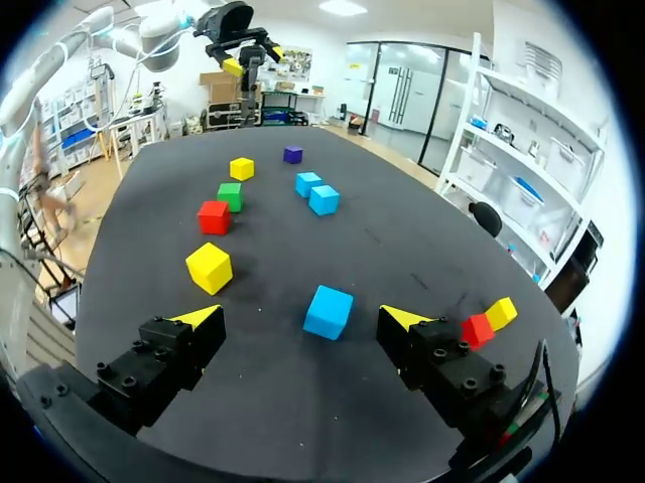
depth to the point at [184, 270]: 19.4 centimetres
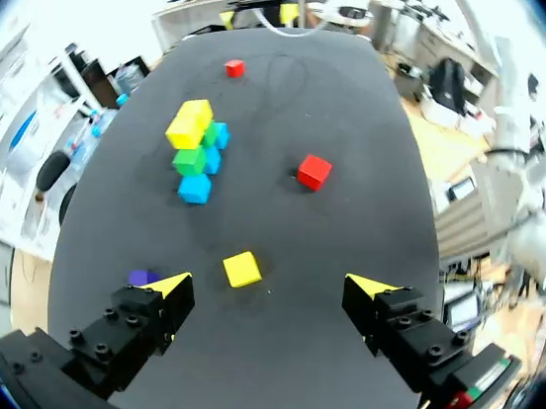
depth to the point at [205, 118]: 24.4 centimetres
